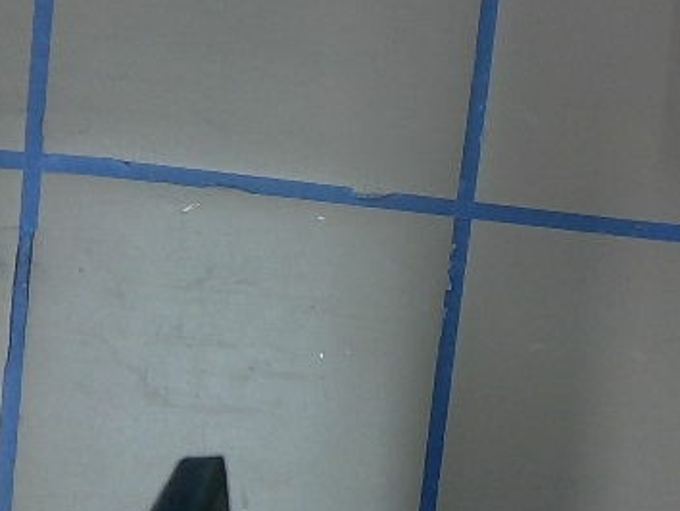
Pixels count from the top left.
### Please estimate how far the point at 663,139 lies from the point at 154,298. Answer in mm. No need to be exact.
301 mm

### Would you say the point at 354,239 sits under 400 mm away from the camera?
No

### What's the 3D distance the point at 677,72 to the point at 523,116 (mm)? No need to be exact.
90 mm

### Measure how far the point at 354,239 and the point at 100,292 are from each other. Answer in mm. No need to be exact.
145 mm

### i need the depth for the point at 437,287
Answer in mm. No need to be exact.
508 mm

